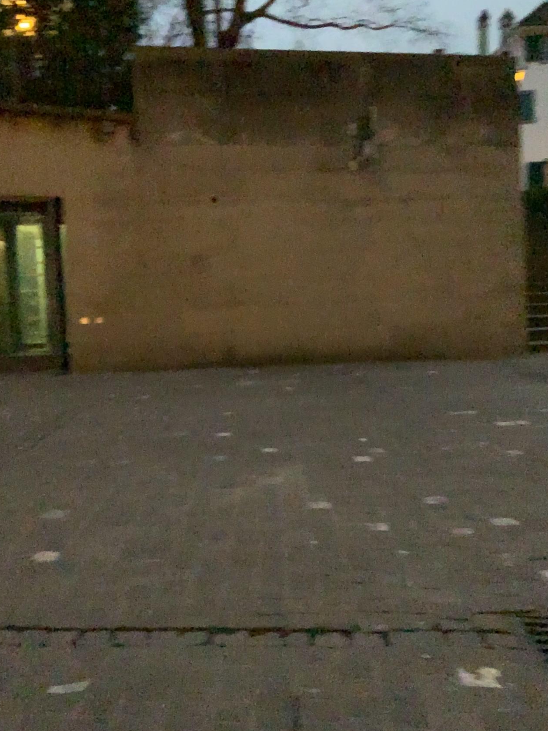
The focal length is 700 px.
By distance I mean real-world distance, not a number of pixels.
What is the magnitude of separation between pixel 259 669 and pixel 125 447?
8.61 feet

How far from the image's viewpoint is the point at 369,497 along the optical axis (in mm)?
3463

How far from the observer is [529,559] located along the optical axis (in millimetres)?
2703

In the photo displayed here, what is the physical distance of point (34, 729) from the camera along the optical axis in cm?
169

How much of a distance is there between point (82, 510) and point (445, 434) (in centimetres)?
239

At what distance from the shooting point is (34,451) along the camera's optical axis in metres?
4.37

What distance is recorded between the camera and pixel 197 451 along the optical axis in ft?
14.2

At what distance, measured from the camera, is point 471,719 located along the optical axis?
1.72 m

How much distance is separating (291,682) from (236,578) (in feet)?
2.37

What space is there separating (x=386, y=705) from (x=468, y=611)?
0.65m

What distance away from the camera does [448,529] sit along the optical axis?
9.89 feet

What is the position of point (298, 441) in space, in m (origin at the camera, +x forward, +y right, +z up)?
(4.54, 0.16, -0.50)

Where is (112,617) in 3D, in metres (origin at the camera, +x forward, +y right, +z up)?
(2.30, -0.53, -0.83)

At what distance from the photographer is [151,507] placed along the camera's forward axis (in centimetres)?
336

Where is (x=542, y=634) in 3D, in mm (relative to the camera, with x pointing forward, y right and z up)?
(2159, 831, -831)

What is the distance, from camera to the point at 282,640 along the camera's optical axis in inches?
84.3

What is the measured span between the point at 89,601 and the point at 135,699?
648 mm
